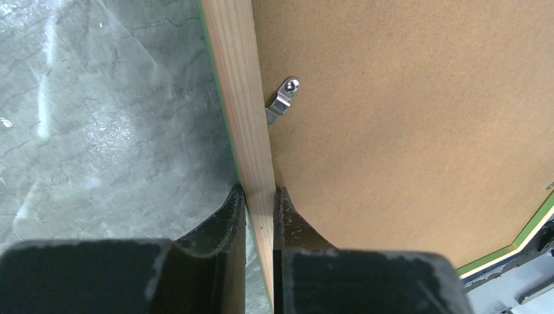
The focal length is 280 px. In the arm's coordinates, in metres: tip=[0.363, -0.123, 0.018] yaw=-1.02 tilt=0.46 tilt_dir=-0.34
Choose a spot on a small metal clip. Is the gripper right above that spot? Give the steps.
Small metal clip: pixel (276, 110)
Where the gripper would land: (264, 190)
Error right in the image ≈ 0.005 m
Error up in the image ≈ 0.047 m
Image right, in the arm's axes = (cos(yaw), sin(yaw)) = (cos(-1.02), sin(-1.02)) = (0.523, -0.852)
Image up, in the arm's axes = (-sin(yaw), cos(yaw)) = (0.852, 0.523)
Move = error right × image right + error up × image up = 0.005 × (0.523, -0.852) + 0.047 × (0.852, 0.523) = (0.043, 0.020) m
Goal = tip + move = (0.363, -0.123) + (0.043, 0.020) = (0.406, -0.103) m
Distance to move = √(0.043² + 0.020²) = 0.047 m
Lined up (within 0.02 m)? 0.047 ≥ 0.02, so no
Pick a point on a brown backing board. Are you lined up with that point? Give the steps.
Brown backing board: pixel (412, 148)
Where the gripper would land: (264, 190)
Error right in the image ≈ 0.094 m
Error up in the image ≈ 0.009 m
Image right, in the arm's axes = (cos(yaw), sin(yaw)) = (cos(-1.02), sin(-1.02)) = (0.523, -0.852)
Image up, in the arm's axes = (-sin(yaw), cos(yaw)) = (0.852, 0.523)
Move = error right × image right + error up × image up = 0.094 × (0.523, -0.852) + 0.009 × (0.852, 0.523) = (0.057, -0.075) m
Goal = tip + move = (0.363, -0.123) + (0.057, -0.075) = (0.420, -0.198) m
Distance to move = √(0.057² + (-0.075)²) = 0.094 m
Lined up (within 0.02 m)? 0.094 ≥ 0.02, so no
